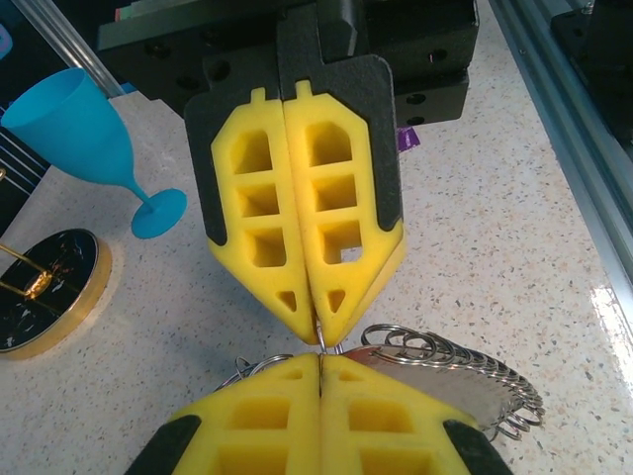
The spot at (308, 177) — depth? Give it in centimetres. Roughly is fine.

9

At what distance from the camera does the spot at (102, 27) appear? Give it in centimetres. Roughly is fine.

10

So is the spot at (509, 229) further from the camera than 10cm, would you say? Reply YES or NO.

YES.

